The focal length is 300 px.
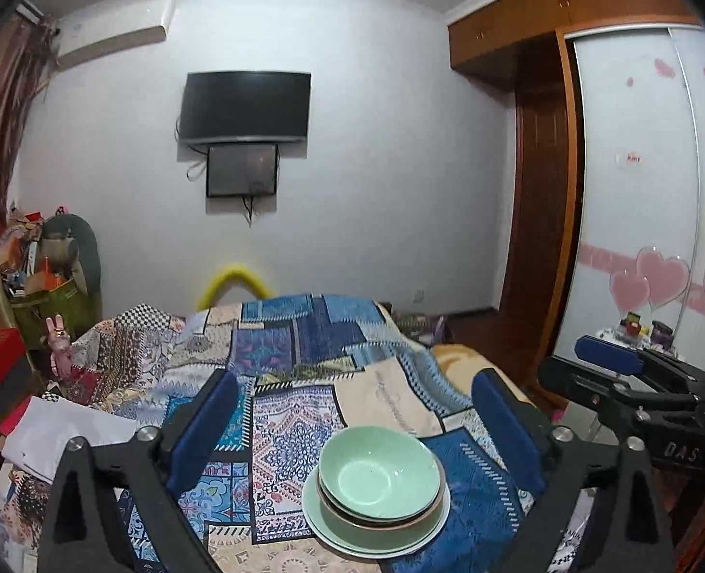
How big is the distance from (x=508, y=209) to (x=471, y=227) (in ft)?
1.39

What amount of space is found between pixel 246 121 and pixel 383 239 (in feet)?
3.68

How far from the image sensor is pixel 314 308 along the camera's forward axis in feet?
3.34

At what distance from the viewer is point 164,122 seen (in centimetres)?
122.8

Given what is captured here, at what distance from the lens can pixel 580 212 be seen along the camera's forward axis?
3.506ft

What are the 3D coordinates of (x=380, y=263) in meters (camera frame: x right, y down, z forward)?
(0.185, -0.151, 1.958)

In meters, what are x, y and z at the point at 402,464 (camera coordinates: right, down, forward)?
(0.064, 0.231, 0.332)

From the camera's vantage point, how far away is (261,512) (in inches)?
11.78

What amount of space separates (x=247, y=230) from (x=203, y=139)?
58.4 centimetres

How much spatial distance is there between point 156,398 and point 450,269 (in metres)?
2.07

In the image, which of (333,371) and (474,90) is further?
(474,90)

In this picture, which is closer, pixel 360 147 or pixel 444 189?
pixel 360 147

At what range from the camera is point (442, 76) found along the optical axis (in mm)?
1695

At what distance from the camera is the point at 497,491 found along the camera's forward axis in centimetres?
31.4

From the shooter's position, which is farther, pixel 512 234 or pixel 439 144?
pixel 512 234

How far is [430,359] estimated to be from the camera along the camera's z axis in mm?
663

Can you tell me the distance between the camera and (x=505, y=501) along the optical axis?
0.29 meters

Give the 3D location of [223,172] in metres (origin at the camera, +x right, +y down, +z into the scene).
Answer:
(-0.683, -0.604, 1.386)

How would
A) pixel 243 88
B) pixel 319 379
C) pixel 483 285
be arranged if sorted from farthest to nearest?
pixel 483 285 > pixel 243 88 > pixel 319 379

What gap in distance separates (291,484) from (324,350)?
1.590 feet

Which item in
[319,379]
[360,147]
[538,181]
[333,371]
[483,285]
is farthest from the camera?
[483,285]

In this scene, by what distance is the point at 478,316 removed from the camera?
2442 mm

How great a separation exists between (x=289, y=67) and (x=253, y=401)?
174.4 cm
